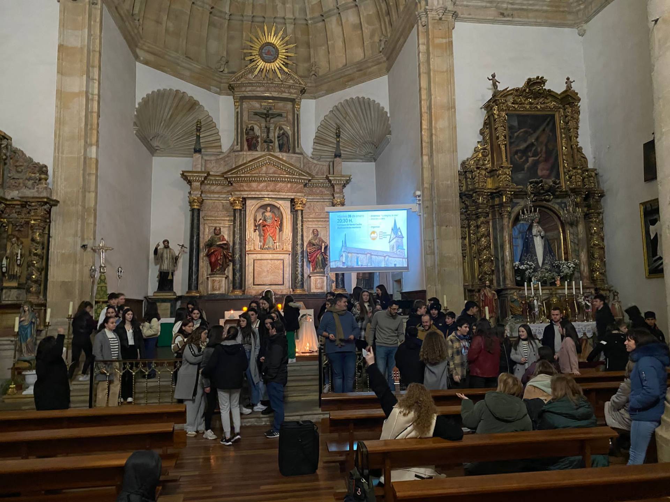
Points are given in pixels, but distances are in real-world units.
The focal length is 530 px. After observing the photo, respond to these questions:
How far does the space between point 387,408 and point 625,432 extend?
9.19 feet

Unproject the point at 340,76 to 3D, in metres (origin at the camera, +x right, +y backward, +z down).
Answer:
(0.16, -16.77, -5.53)

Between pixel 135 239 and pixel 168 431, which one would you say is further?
pixel 135 239

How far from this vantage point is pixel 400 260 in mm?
12156

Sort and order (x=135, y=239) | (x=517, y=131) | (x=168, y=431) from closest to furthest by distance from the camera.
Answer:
(x=168, y=431) < (x=517, y=131) < (x=135, y=239)

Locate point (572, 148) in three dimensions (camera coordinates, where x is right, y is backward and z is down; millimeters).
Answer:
(5616, -12500, -2427)

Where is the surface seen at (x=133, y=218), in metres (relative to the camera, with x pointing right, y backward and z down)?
(-5.47, -14.38, -0.89)

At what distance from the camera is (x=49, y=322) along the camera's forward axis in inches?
394

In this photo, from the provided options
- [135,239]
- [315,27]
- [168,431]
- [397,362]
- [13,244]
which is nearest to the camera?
[168,431]

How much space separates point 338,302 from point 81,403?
167 inches

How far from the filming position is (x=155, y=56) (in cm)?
1492

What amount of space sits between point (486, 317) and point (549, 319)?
5.21 feet

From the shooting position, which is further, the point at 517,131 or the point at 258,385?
the point at 517,131

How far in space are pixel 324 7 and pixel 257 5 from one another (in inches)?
86.6

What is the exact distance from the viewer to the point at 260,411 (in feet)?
24.7

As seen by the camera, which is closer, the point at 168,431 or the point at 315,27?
the point at 168,431

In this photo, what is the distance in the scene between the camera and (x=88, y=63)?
1116 centimetres

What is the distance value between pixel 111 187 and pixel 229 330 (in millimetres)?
7499

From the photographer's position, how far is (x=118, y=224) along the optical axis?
42.4ft

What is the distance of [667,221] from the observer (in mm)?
4746

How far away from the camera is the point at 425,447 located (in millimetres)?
3627

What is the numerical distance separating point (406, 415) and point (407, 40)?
472 inches

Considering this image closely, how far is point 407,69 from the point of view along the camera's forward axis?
543 inches
